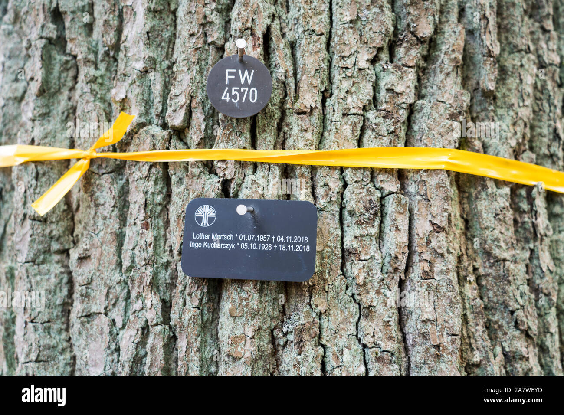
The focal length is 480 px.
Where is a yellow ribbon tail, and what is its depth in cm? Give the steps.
Pixel: (61, 187)
Edges: (36, 211), (88, 159)
Apparent size = sqrt((88 - 36)^2 + (211 - 159)^2) = 74 px
Real size ≈ 5.9 cm
Distance from the camera = focal length * real size / apparent size = 480 * 5.9 / 74 = 38.3 cm
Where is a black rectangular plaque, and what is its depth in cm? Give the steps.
Pixel: (249, 239)
Edges: (184, 238), (316, 240)
Apparent size = sqrt((316 - 184)^2 + (240 - 238)^2) = 132 px
Real size ≈ 9.8 cm
Distance from the camera = focal length * real size / apparent size = 480 * 9.8 / 132 = 35.6 cm
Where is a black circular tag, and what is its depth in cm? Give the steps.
Pixel: (239, 86)
Edges: (206, 89), (272, 83)
Apparent size = sqrt((272 - 206)^2 + (89 - 83)^2) = 66 px
Real size ≈ 5.0 cm
Distance from the camera = focal length * real size / apparent size = 480 * 5.0 / 66 = 36.4 cm
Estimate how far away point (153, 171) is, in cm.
38.0
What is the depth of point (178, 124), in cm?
37.6
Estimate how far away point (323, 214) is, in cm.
36.6
